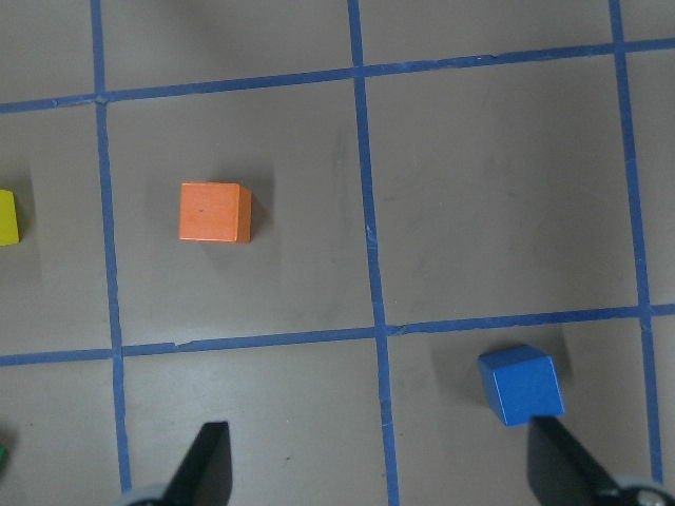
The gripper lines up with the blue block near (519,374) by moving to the right.
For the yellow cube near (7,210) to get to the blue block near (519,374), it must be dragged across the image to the right.
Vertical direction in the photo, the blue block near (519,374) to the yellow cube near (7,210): up.
